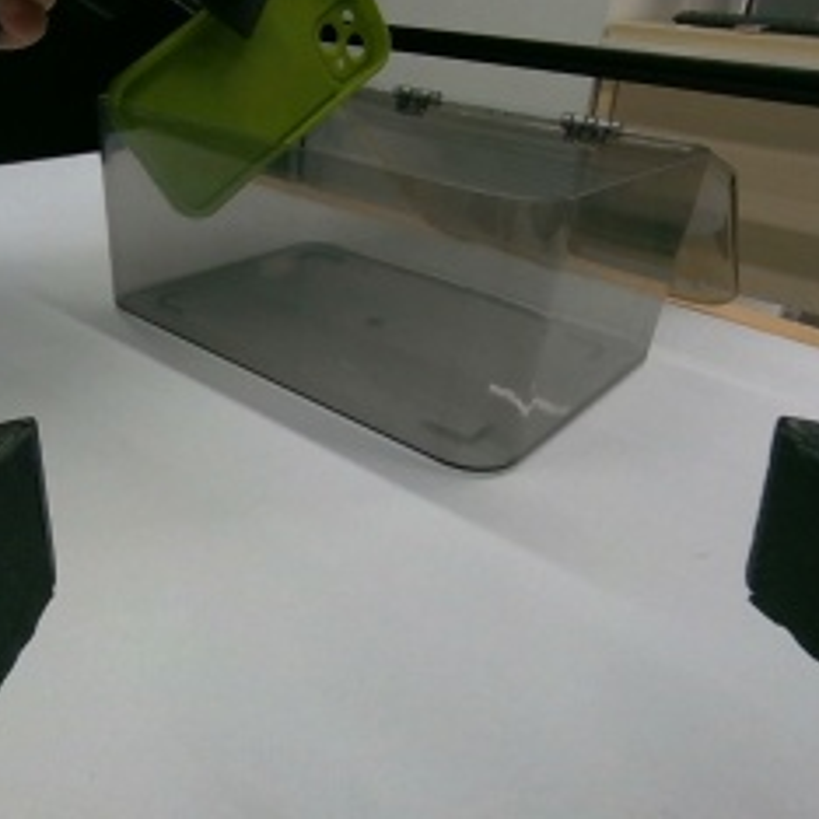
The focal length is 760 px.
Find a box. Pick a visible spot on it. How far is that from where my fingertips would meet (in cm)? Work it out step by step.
Where the fingertips would meet: pixel (395, 442), depth ≈ 11.2 cm
Box: pixel (432, 274), depth ≈ 24.6 cm
Forward = object depth − fingertip depth = 24.6 − 11.2 = 13.4 cm
Right of the fingertips ≈ 2.3 cm
Down from the fingertips ≈ -4.6 cm
Total distance = √(forward² + right² + down²) = √(13.4² + 2.3² + (-4.6)²) = 14.4 cm
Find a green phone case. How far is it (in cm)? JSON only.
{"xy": [225, 92], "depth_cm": 36.6}
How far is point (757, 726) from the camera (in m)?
0.183
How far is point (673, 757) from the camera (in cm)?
17.4
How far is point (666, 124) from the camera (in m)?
1.368
